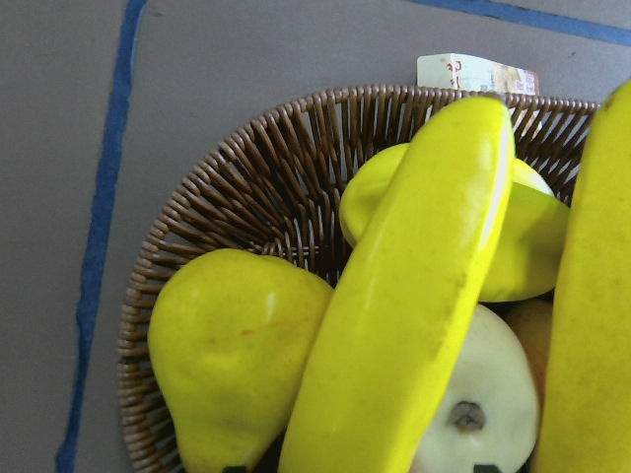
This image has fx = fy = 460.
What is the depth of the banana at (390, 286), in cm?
13.2
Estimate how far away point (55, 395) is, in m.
0.213
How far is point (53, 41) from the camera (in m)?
0.223
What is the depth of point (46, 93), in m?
0.221
